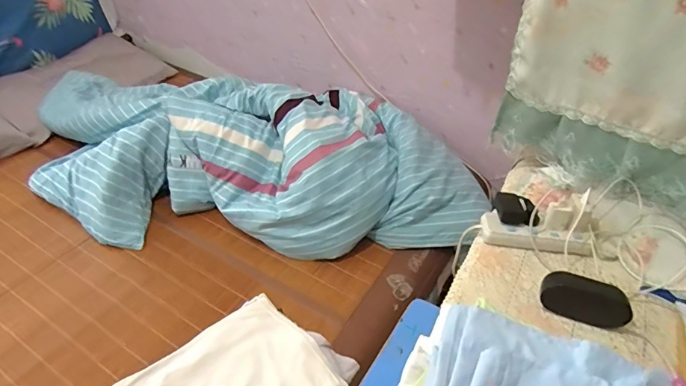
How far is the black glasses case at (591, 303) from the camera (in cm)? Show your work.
Edges: (540, 287), (632, 314)
Physical size ~ 16.6 cm
Apparent size = sqrt((632 - 540)**2 + (314 - 287)**2) = 96 px
Focal length ~ 420 px
Distance = focal length * physical size / apparent size = 420 * 16.6 / 96 = 72.6 cm
